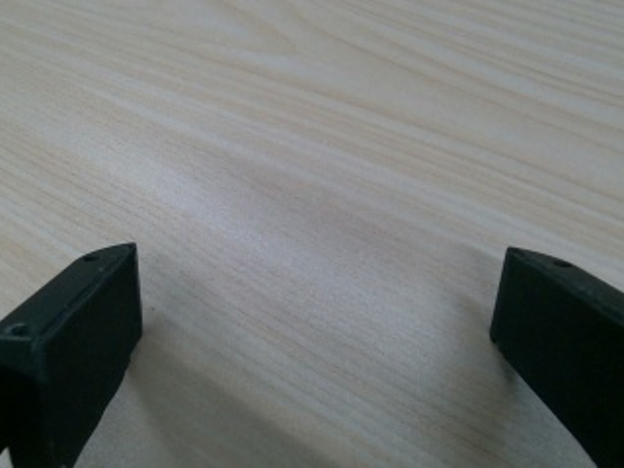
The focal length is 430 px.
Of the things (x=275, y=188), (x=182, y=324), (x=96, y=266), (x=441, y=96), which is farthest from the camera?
(x=441, y=96)

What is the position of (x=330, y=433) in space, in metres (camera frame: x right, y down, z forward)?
(0.004, 0.044, 0.094)

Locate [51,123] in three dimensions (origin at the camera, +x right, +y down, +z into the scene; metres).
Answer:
(-0.083, -0.035, 0.128)

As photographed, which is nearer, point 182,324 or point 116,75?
point 182,324

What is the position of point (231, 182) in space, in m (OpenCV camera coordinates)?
(-0.024, -0.015, 0.123)

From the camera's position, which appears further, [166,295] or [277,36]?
[277,36]

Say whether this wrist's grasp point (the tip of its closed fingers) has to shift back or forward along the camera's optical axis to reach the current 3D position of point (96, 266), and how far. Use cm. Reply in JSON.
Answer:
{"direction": "back", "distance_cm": 4.1}

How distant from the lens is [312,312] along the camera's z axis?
10.7 cm

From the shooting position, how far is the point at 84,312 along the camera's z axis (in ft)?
0.206

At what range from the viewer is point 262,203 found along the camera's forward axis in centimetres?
12.0

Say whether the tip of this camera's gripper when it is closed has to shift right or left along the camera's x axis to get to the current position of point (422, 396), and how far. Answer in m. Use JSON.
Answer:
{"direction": "right", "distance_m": 0.026}

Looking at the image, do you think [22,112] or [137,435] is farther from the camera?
[22,112]

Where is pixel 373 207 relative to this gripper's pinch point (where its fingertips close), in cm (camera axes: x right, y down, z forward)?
(1.9, -1.4, 1.0)

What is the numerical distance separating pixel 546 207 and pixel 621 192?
0.079ft

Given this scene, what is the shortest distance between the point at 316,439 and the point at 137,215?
74 millimetres

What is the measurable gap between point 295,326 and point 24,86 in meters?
0.121

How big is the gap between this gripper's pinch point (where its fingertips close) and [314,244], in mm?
5

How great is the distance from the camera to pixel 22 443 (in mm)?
56

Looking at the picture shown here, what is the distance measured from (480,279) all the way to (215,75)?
4.15 inches

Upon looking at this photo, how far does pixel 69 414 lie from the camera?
5.9 cm

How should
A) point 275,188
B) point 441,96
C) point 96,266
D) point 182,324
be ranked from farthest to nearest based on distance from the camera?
point 441,96 > point 275,188 > point 182,324 > point 96,266

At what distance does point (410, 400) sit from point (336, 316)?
2.5 centimetres

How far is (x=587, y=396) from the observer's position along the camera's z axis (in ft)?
0.219

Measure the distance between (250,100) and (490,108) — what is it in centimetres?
7.9

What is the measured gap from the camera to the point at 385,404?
98 millimetres

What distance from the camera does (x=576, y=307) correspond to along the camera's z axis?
0.226 ft

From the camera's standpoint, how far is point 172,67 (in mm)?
143
